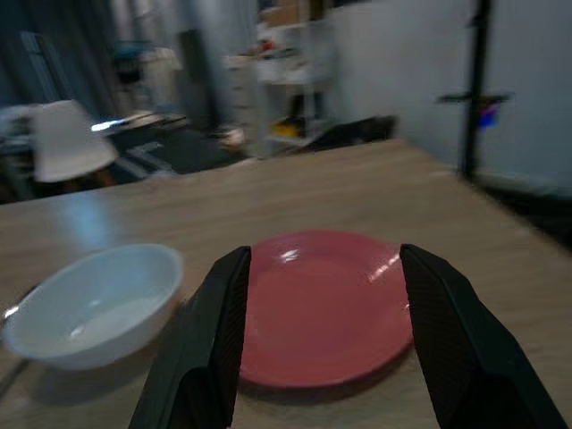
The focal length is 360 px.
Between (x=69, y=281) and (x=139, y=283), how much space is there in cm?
6.4

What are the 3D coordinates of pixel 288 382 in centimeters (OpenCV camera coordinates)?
(0.0, 11.6, 24.6)

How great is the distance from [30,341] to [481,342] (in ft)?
1.08

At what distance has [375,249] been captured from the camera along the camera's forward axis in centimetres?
36.9

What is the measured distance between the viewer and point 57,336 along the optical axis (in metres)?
0.31

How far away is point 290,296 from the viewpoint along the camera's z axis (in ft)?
1.10

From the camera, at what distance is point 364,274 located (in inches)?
13.75

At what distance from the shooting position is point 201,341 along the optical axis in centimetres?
6.8

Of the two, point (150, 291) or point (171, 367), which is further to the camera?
point (150, 291)

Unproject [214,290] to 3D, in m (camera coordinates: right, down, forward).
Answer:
(-0.016, 0.017, 0.080)

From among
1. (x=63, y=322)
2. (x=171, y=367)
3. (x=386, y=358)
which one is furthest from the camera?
(x=63, y=322)

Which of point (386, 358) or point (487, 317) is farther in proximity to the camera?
point (386, 358)

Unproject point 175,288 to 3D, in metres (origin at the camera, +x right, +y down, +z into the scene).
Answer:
(-0.095, 0.065, 0.308)

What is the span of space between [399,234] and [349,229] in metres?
0.06

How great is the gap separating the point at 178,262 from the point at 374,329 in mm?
183

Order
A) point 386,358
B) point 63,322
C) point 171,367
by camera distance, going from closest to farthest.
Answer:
point 171,367 → point 386,358 → point 63,322

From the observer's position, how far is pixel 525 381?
0.06m

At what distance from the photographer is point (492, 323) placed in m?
0.07

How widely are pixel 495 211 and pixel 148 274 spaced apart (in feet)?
1.30

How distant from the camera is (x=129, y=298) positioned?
355mm

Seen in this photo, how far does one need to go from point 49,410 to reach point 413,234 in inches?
14.46

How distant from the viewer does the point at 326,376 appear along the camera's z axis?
0.25 meters
